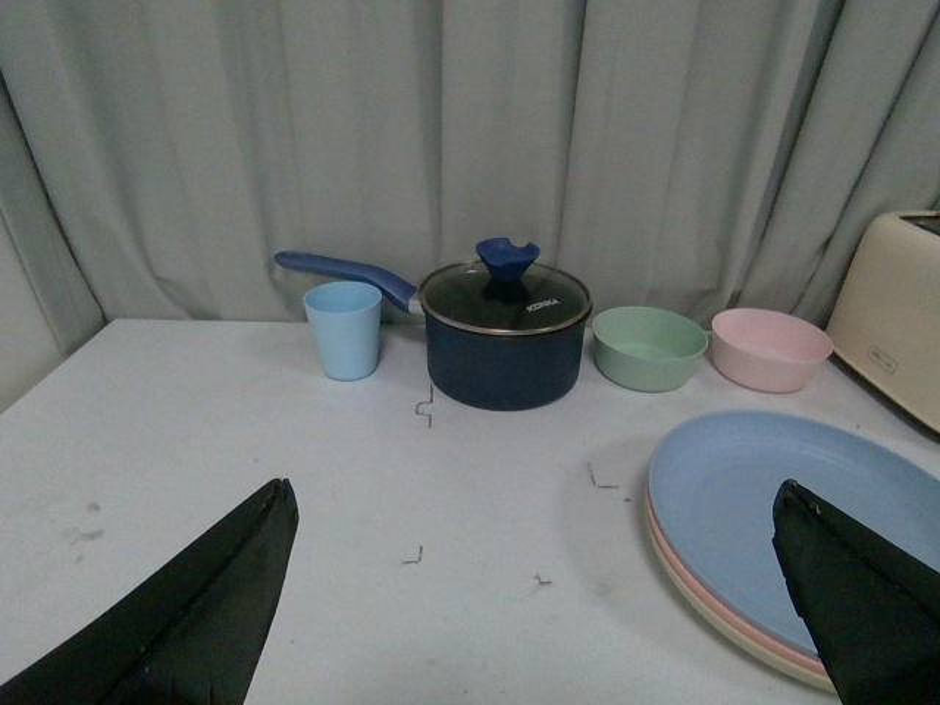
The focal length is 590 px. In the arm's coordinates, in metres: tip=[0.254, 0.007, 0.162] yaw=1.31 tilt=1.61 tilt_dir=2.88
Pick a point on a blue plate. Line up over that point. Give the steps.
Blue plate: at (720, 466)
Going straight down, the gripper lands: below the picture
Gap right in the picture ≈ 0.205 m
Gap up in the picture ≈ 0.303 m
Picture right, in the arm's axes = (cos(yaw), sin(yaw)) = (cos(1.31), sin(1.31)) = (0.258, 0.966)
Picture up, in the arm's axes = (-sin(yaw), cos(yaw)) = (-0.966, 0.258)
Move = gap right × picture right + gap up × picture up = 0.205 × (0.258, 0.966) + 0.303 × (-0.966, 0.258) = (-0.240, 0.276) m
New position = tip + move = (0.254, 0.007) + (-0.240, 0.276) = (0.014, 0.283) m
Distance to move = √((-0.240)² + 0.276²) = 0.366 m
Lined up before the move (within 0.02 m)? 0.366 ≥ 0.02, so no
